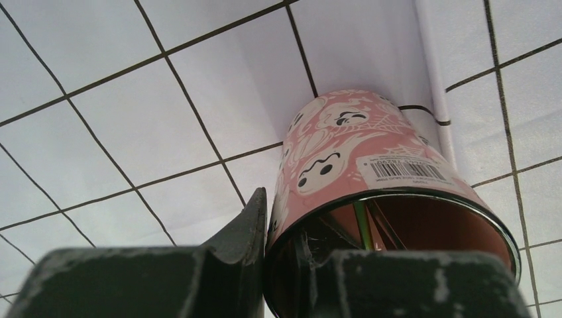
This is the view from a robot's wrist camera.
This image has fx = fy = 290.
> Tell me the distance from the camera to pixel (177, 146).
Options: 0.21 metres | 0.10 metres
0.21 metres
> closer to camera: pixel (494, 234) or pixel (56, 65)?
Options: pixel (56, 65) | pixel (494, 234)
pixel (494, 234)
> Camera distance of pixel (328, 95)?
Options: 0.18 metres | 0.35 metres | 0.70 metres
0.18 metres
> Could you estimate how far pixel (456, 151) is from the camera?
Options: 0.12 metres | 0.20 metres
0.20 metres
> Where along the depth axis is pixel (527, 227), counting from the camera?
Options: 0.22 metres | 0.45 metres
0.22 metres
